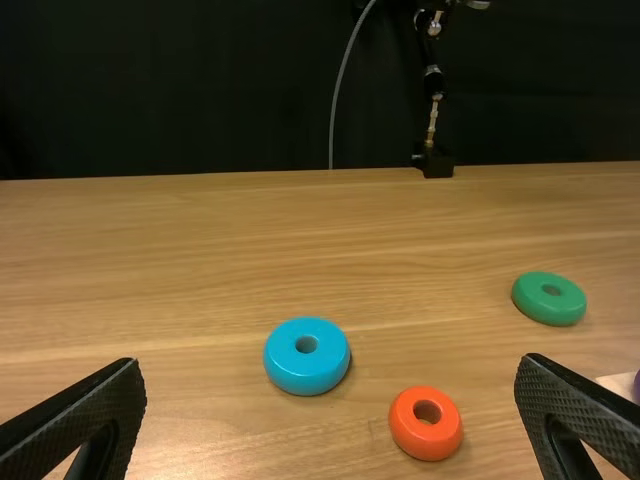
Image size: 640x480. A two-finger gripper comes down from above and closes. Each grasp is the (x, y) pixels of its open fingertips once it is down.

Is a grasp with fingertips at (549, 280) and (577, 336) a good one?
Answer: Yes

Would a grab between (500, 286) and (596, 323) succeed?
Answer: Yes

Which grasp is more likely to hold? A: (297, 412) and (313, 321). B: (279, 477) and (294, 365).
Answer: A

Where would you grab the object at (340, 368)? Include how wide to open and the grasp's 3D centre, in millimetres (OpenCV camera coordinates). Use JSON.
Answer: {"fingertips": [[250, 361], [362, 361]], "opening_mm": 81, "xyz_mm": [-12, 89, 281]}

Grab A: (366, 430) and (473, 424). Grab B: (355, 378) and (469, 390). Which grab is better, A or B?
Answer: A

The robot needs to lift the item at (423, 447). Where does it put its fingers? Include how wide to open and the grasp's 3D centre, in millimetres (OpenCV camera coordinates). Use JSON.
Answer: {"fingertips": [[372, 410], [478, 453]], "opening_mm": 65, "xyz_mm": [61, 118, 237]}

